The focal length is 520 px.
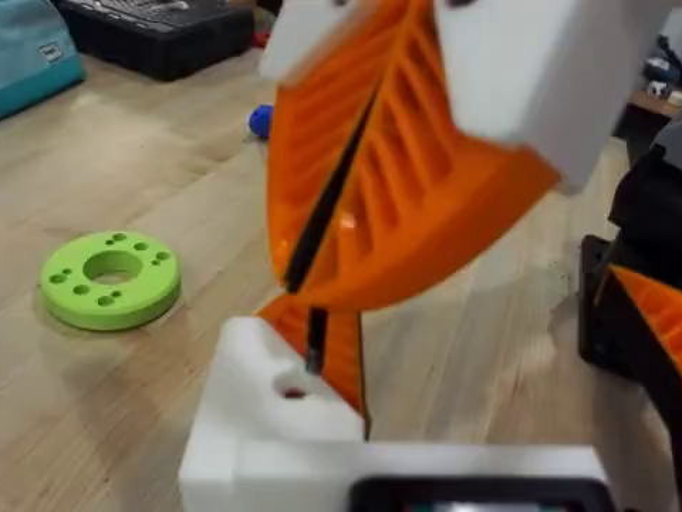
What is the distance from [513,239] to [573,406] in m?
0.212

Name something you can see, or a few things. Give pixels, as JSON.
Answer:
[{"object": "thin black screw", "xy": [317, 342]}, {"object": "lime-green ring", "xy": [110, 279]}, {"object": "white block", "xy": [283, 421]}]

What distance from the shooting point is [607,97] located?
0.118 metres

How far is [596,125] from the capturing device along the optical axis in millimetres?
119

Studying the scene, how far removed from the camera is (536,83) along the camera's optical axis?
10.3cm

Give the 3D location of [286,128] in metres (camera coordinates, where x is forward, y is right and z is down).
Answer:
(0.165, -0.017, -0.040)

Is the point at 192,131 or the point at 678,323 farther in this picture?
the point at 192,131

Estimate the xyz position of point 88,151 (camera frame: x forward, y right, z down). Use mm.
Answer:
(522, -248, -103)

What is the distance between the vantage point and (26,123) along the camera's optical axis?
54.2cm

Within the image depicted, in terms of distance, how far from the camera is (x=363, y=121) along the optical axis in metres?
0.147

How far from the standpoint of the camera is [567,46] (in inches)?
4.05

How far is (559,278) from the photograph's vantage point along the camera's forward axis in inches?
19.71

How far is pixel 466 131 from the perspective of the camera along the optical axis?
0.362 ft

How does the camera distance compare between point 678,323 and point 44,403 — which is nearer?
point 678,323

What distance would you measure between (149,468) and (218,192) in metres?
0.284

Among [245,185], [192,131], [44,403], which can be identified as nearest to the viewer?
[44,403]

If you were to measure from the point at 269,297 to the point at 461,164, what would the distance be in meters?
0.304

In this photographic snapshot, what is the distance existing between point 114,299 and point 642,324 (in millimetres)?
319
